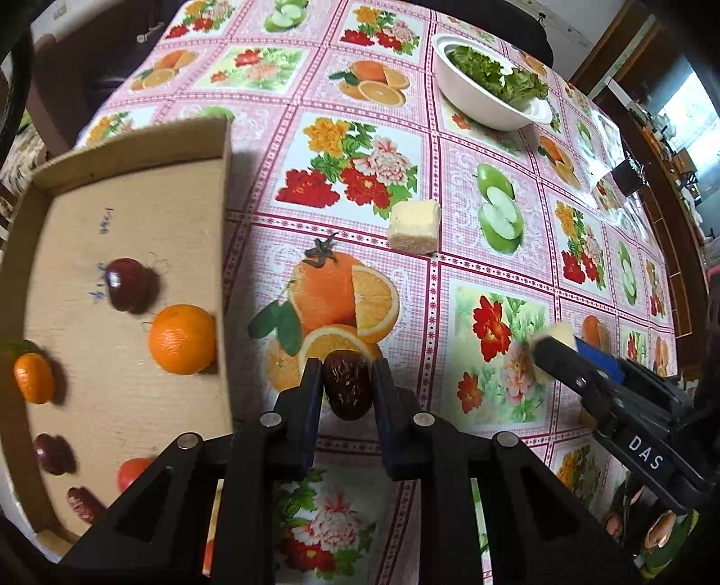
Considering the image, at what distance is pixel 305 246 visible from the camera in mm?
163

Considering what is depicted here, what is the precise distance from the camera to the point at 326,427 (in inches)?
5.39

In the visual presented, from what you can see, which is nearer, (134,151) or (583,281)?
(134,151)

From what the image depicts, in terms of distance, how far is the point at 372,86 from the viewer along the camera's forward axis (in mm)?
214

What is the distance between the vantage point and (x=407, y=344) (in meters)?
0.157

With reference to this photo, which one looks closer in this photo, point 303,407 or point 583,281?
point 303,407

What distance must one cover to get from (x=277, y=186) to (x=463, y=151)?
0.533 ft

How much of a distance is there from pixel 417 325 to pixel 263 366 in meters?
0.091

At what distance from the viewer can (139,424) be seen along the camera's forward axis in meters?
0.112

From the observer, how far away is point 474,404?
15.2cm

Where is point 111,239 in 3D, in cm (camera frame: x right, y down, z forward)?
(-16.1, -3.8, 13.6)

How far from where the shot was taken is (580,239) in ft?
0.689

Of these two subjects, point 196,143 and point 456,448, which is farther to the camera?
point 196,143

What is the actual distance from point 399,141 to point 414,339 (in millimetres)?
154

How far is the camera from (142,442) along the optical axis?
0.110 meters

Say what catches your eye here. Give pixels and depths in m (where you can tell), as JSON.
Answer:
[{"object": "fruit-print pink tablecloth", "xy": [495, 251], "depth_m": 0.184}, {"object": "dark red plum", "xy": [128, 284], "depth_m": 0.115}, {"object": "cardboard tray", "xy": [134, 139], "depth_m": 0.127}, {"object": "small tangerine", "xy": [33, 377]}, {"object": "dark brown wrinkled date", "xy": [347, 385], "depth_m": 0.110}]

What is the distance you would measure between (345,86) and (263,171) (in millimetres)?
130

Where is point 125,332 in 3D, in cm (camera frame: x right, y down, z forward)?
(-13.0, 2.2, 12.4)
